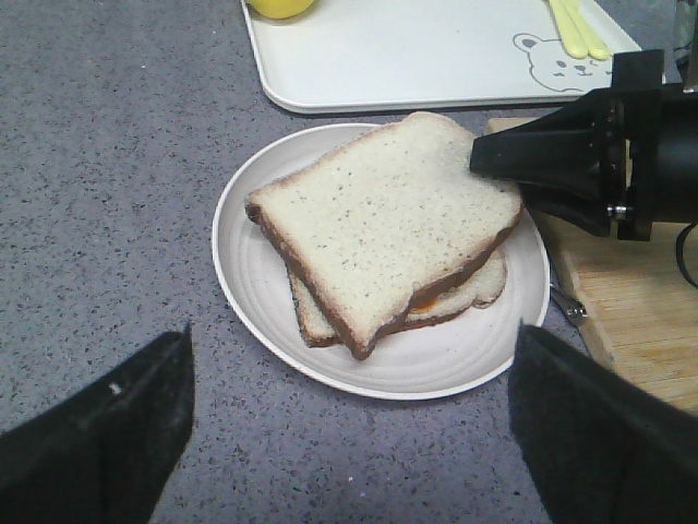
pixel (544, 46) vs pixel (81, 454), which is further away Pixel (544, 46).
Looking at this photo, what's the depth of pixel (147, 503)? 9 cm.
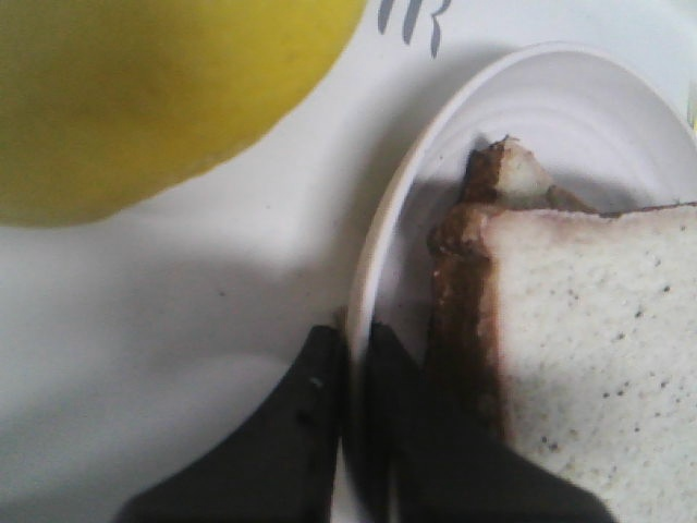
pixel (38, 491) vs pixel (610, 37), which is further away Pixel (610, 37).
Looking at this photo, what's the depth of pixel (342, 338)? 13 cm.
